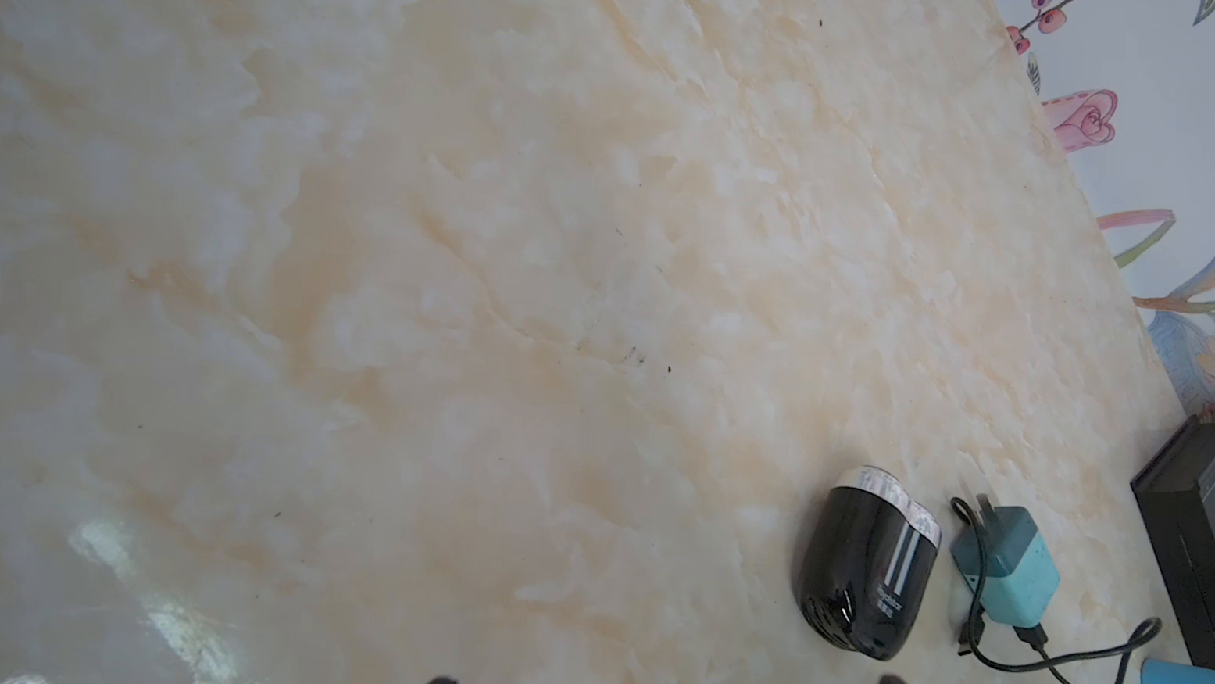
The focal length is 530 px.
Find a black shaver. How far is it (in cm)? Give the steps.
Pixel: (876, 538)
Endpoints: (839, 646), (896, 479)
Span in pixels = sqrt((896 - 839)^2 + (646 - 479)^2) = 176 px
Physical span ≈ 7.0 cm
Distance = focal length * physical span / span in pixels = 530 * 7.0 / 176 = 21.1 cm
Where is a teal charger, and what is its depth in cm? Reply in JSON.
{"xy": [1022, 571], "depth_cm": 26.7}
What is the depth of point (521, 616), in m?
0.176
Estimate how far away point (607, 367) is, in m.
0.207
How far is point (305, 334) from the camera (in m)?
0.160
